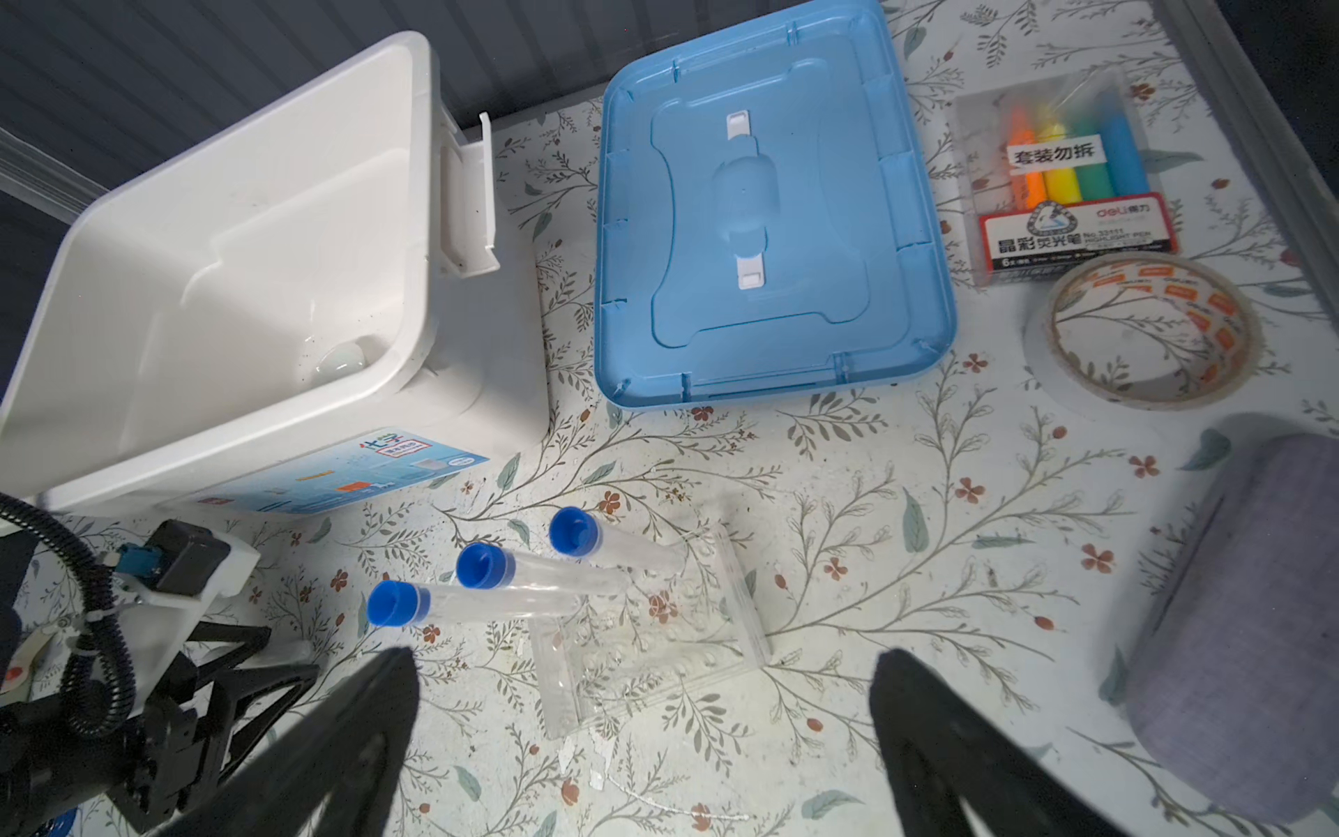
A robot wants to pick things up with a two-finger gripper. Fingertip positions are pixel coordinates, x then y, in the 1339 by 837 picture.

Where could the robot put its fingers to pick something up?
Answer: [[573, 481], [623, 612]]

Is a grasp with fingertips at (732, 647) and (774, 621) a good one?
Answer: Yes

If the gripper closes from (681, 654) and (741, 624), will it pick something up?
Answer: No

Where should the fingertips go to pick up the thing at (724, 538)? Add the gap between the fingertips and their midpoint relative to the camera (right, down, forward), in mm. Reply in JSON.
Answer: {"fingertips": [[721, 644], [780, 608]], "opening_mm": 40, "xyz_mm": [62, 121, 277]}

